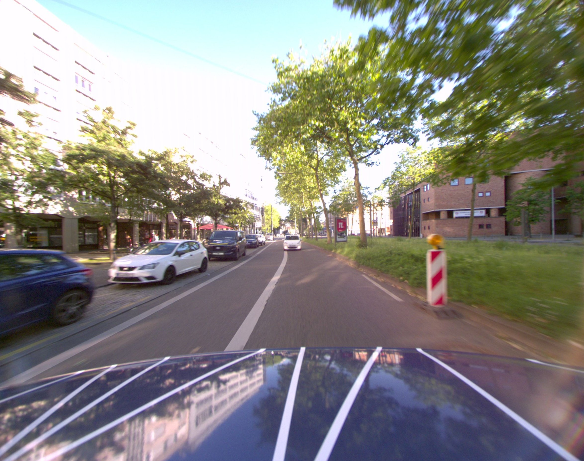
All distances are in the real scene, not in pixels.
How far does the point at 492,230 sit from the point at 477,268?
172 feet

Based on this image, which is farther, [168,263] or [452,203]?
[452,203]

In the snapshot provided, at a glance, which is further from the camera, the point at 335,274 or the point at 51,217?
the point at 51,217

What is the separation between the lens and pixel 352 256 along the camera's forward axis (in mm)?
11476

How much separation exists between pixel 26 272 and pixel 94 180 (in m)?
14.2

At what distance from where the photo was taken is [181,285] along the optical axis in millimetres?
8040

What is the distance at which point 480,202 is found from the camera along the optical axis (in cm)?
4461

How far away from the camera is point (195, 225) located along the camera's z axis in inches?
1578

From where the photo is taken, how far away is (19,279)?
396 cm

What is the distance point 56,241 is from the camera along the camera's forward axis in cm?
2363

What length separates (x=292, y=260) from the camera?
46.1ft

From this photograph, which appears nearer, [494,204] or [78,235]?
[78,235]

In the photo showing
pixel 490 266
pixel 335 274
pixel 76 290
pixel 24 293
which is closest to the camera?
pixel 24 293

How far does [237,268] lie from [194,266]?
2.71 meters

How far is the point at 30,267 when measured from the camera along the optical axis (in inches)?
155

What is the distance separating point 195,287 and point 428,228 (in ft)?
186

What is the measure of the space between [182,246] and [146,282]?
7.25 ft

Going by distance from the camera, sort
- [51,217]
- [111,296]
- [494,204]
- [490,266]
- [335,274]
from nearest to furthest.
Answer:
1. [490,266]
2. [111,296]
3. [335,274]
4. [51,217]
5. [494,204]

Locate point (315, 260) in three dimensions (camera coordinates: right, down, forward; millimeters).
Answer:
(1446, 1819, 13639)

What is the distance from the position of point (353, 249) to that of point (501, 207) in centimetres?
5531

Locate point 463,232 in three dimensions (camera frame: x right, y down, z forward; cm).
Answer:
(3637, 44, 4591)

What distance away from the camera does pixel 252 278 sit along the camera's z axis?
869 cm

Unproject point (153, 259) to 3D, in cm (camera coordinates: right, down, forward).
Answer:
(-459, 96, 774)
